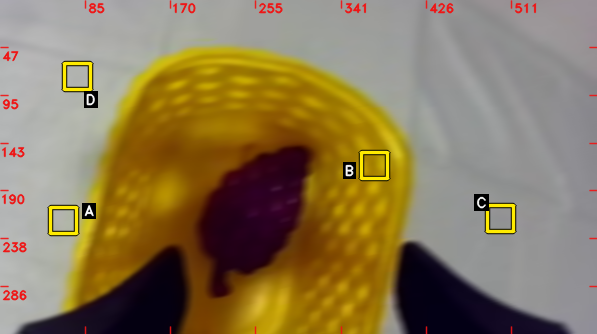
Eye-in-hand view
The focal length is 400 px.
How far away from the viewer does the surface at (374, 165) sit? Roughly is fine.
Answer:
approximately 26 centimetres
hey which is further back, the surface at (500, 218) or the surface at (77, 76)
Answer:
the surface at (500, 218)
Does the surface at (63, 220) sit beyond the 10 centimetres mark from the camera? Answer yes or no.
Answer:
yes
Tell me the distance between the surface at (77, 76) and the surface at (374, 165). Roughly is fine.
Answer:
approximately 24 centimetres
